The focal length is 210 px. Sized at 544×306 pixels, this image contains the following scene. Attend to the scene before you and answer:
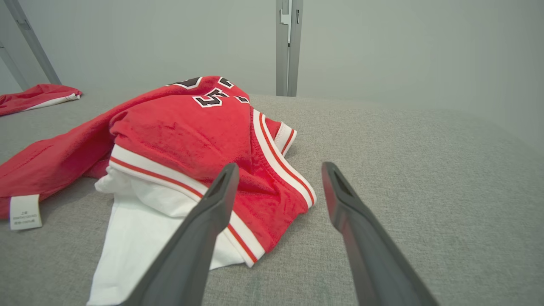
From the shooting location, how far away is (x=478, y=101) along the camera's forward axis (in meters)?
0.611

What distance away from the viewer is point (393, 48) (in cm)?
56.7

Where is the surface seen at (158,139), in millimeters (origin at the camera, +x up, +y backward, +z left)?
(10, -176, 95)

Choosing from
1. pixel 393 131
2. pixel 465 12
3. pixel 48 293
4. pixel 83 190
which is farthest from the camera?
pixel 465 12

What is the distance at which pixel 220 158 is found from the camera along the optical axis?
18.0cm

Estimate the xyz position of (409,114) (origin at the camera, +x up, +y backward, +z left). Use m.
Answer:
(0.067, -0.367, -0.245)

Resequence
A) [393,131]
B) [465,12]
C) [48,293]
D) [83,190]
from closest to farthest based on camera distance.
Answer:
[48,293], [83,190], [393,131], [465,12]

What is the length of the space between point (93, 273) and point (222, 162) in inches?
5.23

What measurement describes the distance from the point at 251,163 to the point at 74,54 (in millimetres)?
952

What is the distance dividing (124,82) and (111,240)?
2.594 feet

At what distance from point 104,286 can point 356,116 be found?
366mm

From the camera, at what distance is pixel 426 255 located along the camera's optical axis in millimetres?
167

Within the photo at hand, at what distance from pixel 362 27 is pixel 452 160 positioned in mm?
450

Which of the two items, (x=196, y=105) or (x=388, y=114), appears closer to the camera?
(x=196, y=105)

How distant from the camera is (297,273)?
0.158 meters

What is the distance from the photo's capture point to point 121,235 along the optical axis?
0.181m

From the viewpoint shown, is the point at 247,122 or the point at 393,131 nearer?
the point at 247,122

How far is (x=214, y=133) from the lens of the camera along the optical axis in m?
0.186

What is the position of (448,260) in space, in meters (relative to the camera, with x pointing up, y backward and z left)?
(-0.088, -0.163, -0.144)

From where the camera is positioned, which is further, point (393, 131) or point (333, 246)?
point (393, 131)

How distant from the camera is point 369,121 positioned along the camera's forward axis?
1.094ft

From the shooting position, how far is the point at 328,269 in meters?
0.160

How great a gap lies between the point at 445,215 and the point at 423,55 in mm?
557
